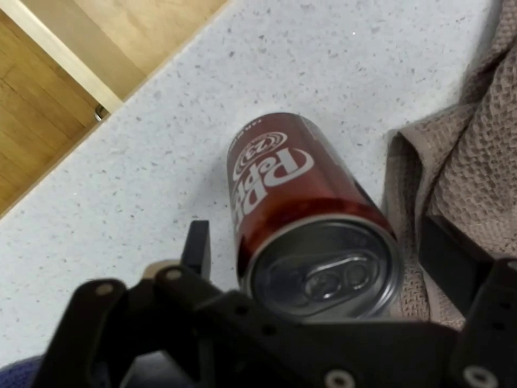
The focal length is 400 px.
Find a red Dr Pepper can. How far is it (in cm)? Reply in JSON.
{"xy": [320, 265], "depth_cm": 12.7}
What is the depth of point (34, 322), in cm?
26.4
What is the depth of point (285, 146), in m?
0.16
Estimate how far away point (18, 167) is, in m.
1.15
